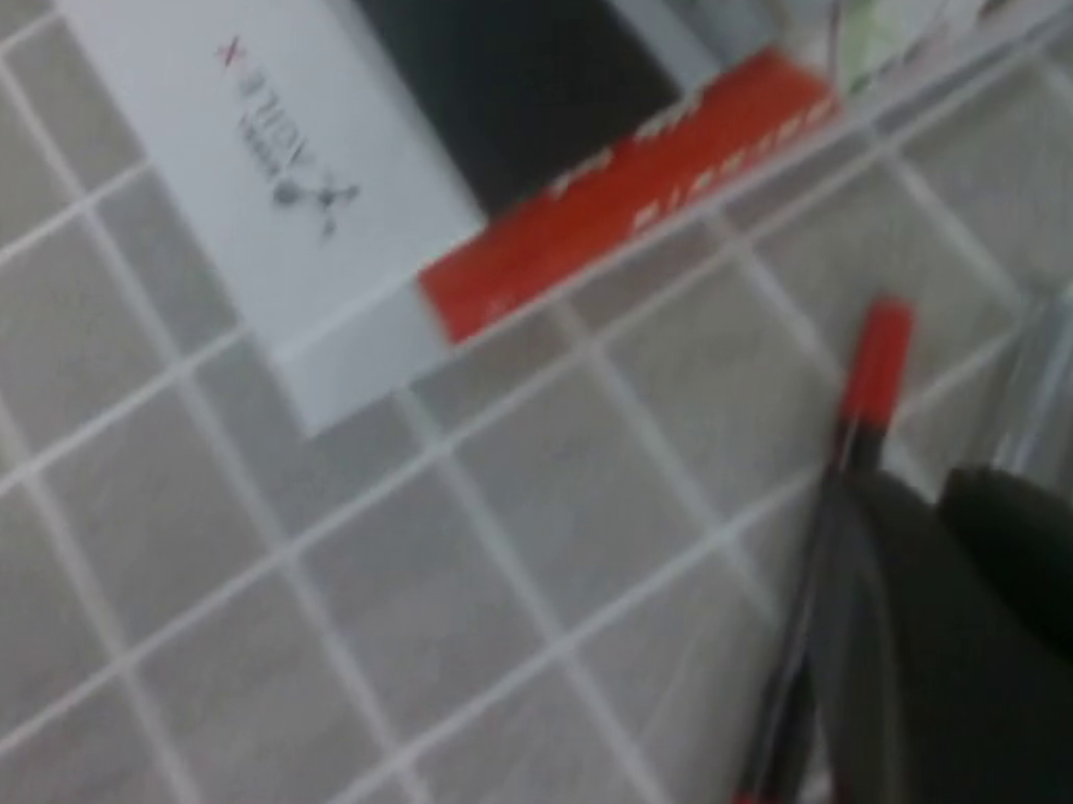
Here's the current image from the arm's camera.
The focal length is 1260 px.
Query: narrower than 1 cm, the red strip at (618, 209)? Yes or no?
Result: no
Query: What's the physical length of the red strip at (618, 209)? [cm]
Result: 9.8 cm
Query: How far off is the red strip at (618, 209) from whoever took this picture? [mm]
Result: 270 mm
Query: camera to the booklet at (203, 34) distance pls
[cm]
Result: 29.1 cm
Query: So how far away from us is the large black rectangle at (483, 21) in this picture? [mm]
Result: 282 mm
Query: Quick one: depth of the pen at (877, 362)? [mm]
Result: 268 mm
